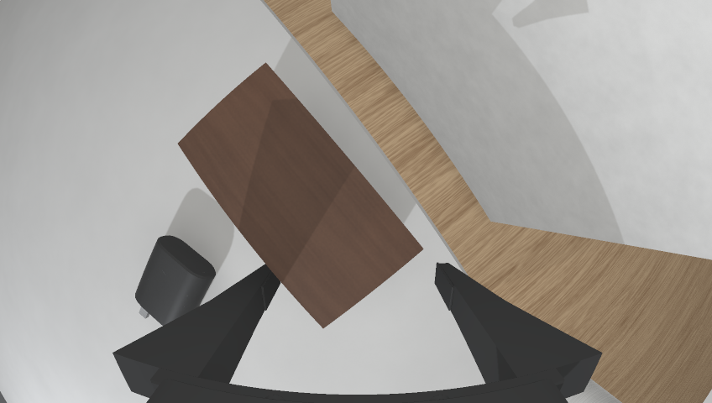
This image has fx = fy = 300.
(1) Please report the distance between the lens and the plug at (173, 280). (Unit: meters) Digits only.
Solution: 0.140
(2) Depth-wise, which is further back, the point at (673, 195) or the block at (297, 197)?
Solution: point at (673, 195)
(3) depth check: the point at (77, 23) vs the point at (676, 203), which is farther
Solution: point at (676, 203)
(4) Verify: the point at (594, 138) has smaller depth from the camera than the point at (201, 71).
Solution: No.
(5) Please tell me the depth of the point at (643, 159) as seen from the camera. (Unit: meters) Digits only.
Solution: 0.295
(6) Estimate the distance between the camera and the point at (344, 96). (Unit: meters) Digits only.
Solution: 1.086
